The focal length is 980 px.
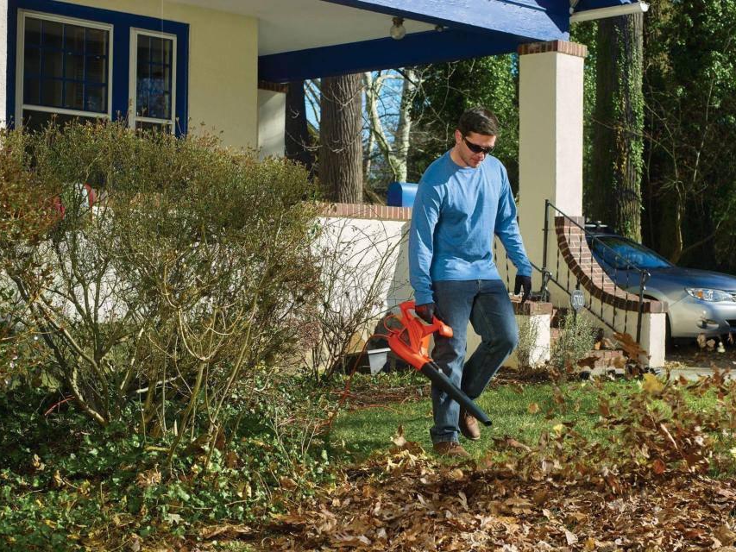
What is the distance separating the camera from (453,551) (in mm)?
4209

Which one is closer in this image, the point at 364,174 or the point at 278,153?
the point at 278,153

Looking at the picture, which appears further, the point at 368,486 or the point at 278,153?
the point at 278,153

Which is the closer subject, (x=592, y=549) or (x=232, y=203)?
(x=592, y=549)

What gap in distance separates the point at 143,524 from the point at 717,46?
20476 mm

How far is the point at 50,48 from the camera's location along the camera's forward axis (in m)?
10.8

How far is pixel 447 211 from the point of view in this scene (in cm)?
573

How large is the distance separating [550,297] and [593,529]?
6795 mm

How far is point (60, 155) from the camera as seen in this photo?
5.50 m

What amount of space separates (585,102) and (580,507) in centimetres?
2092

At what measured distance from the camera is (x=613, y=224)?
1732cm

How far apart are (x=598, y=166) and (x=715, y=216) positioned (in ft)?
19.1

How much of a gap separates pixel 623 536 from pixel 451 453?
4.91 feet

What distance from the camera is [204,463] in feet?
17.0

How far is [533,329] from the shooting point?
9522mm

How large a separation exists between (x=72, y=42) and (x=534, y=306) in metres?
5.86

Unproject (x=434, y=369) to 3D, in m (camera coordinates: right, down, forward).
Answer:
(0.38, 0.53, 5.56)

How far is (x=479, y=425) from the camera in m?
6.74

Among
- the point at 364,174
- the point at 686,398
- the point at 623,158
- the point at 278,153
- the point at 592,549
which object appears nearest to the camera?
the point at 592,549

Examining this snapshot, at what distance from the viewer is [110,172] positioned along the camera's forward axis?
553cm

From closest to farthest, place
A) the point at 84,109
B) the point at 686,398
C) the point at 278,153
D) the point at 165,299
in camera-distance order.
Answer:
the point at 165,299
the point at 686,398
the point at 84,109
the point at 278,153

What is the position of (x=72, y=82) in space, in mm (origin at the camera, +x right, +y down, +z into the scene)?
(-3291, -2154, 10954)

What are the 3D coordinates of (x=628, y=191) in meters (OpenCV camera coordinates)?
(4.67, -1.51, 17.50)
